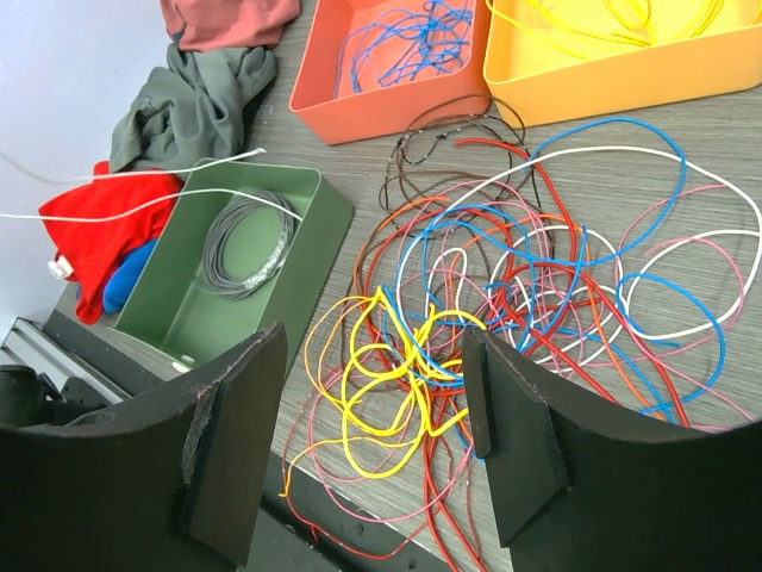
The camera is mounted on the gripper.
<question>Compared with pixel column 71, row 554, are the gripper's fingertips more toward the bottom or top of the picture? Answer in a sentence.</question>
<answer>The gripper's fingertips are closer to the top edge than pixel column 71, row 554.</answer>
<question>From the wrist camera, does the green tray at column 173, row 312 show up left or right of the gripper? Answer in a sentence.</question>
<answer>It's left for the green tray at column 173, row 312.</answer>
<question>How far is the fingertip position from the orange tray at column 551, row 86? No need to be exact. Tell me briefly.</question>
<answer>11 inches away.</answer>
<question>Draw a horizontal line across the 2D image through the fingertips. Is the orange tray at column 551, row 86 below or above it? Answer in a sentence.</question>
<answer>The orange tray at column 551, row 86 appears above the fingertips in the 2D image.</answer>
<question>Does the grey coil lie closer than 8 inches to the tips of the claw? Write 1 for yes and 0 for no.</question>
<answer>0</answer>
